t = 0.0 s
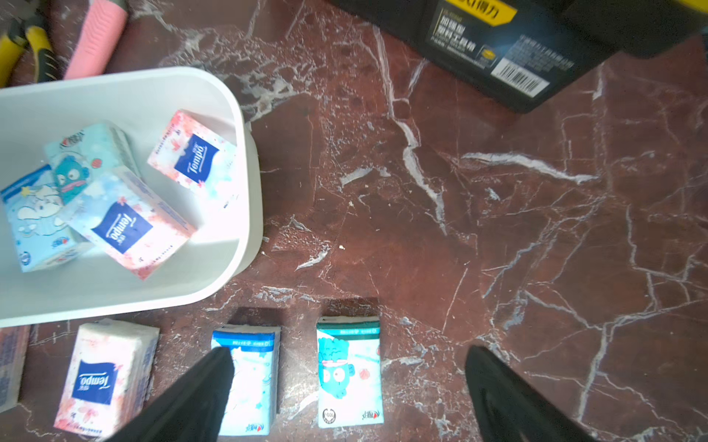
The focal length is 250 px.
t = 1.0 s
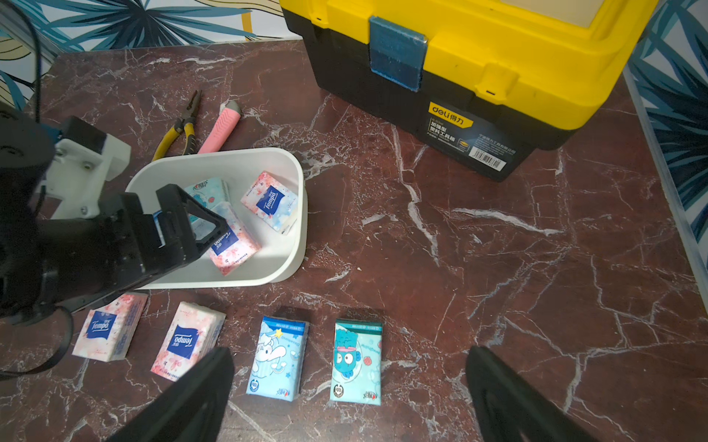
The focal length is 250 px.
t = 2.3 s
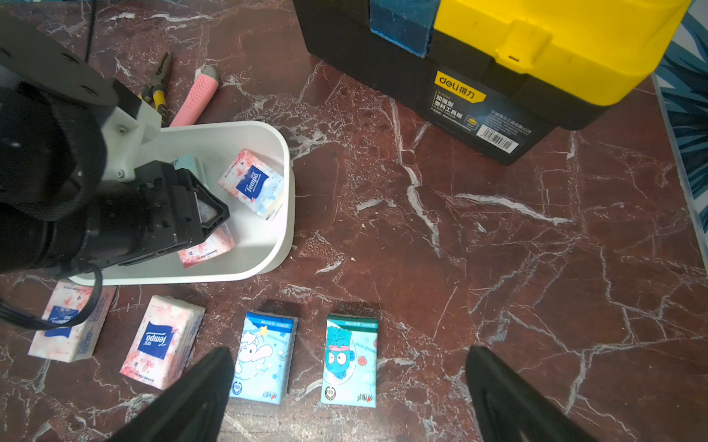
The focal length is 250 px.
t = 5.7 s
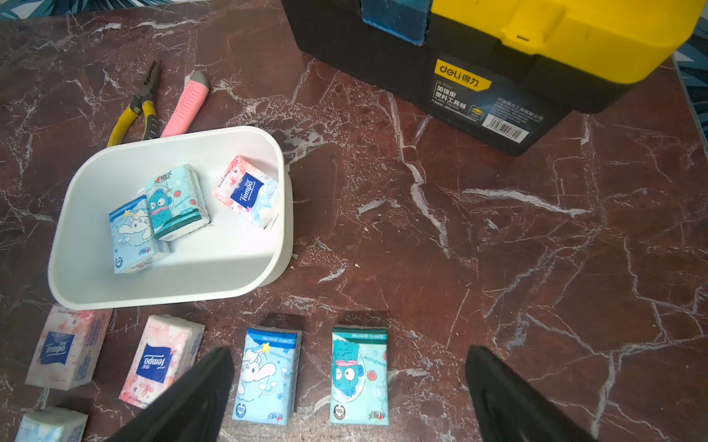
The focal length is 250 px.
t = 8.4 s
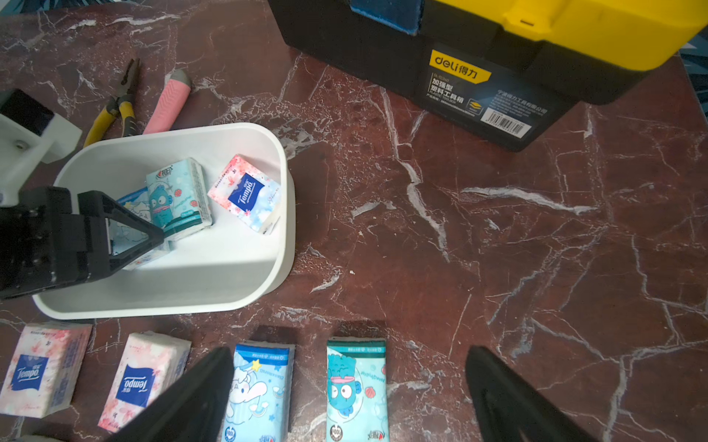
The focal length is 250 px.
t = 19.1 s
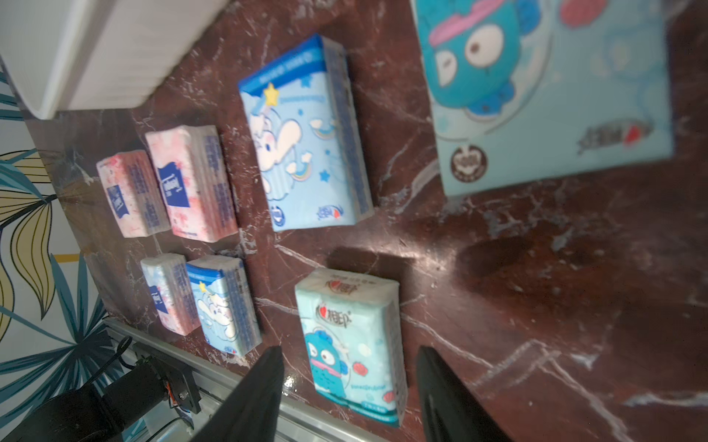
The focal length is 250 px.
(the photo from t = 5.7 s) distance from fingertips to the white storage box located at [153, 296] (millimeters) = 233
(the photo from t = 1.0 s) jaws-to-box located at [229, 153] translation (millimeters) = left by 160; up by 11; forward by 268
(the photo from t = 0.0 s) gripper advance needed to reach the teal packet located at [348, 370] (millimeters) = 64
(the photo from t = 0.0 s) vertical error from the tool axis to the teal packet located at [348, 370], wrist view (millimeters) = down by 103
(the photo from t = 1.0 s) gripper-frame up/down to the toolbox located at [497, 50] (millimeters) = up by 112
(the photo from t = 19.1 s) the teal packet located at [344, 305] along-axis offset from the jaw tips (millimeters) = 29
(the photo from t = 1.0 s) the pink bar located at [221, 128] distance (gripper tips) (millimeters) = 428
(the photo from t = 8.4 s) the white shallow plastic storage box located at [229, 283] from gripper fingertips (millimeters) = 209
